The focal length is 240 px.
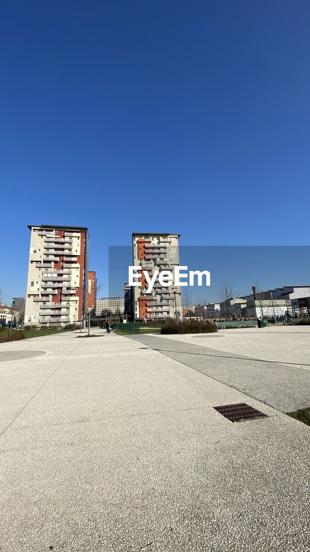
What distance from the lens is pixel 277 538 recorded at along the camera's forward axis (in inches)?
68.9

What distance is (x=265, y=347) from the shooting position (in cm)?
1123

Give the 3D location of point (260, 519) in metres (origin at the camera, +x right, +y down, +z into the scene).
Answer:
(0.83, 1.92, 1.91)

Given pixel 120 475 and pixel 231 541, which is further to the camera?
pixel 120 475

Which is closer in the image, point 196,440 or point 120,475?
point 120,475

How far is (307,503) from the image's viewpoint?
2.07m

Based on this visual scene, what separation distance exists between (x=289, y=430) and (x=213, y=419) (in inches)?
40.6

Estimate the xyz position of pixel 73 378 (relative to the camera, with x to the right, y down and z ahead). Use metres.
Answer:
(-2.23, 2.81, 6.62)

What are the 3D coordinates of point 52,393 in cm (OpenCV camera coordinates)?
(-226, 260, 534)

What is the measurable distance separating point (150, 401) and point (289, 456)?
2507mm

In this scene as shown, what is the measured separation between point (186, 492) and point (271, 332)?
20681 millimetres

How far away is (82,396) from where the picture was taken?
510 cm

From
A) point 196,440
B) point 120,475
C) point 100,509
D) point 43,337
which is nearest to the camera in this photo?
point 100,509

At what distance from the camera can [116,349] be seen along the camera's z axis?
12.6 metres

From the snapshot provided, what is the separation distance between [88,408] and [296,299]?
89547 millimetres

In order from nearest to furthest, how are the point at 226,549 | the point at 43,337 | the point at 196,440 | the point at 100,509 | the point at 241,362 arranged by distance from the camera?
the point at 226,549, the point at 100,509, the point at 196,440, the point at 241,362, the point at 43,337

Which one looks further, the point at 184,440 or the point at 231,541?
the point at 184,440

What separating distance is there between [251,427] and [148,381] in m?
3.11

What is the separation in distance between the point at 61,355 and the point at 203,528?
1070 cm

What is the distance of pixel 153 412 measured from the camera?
4.09m

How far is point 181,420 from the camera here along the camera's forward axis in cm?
377

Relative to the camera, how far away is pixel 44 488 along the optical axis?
239 centimetres

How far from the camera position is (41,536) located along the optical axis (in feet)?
6.02
